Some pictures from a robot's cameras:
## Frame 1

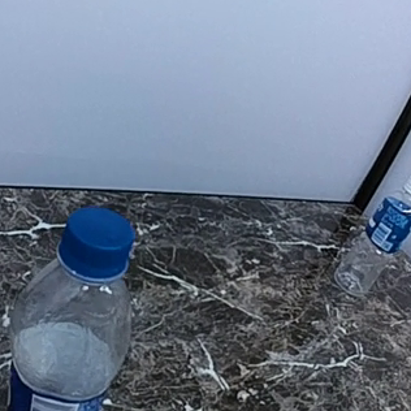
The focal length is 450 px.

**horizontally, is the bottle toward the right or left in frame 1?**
Left.

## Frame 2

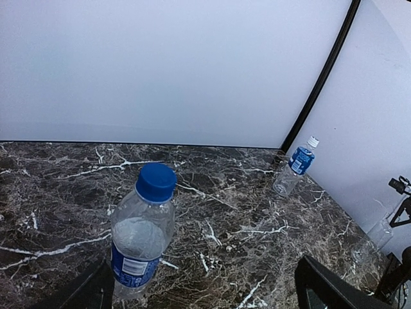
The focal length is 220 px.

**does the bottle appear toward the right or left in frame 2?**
Left.

